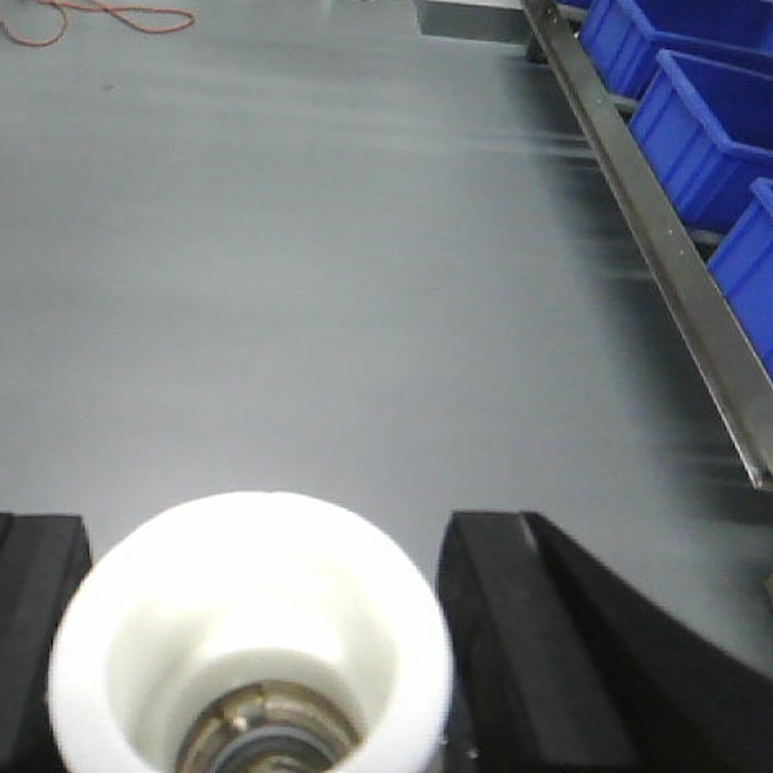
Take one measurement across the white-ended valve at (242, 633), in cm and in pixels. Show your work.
Real span ≈ 4.6 cm
Endpoints: (57, 633), (446, 633)
Apparent span = 446 - 57 = 389 px
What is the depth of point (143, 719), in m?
0.104
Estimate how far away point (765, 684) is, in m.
0.080
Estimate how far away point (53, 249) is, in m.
1.805
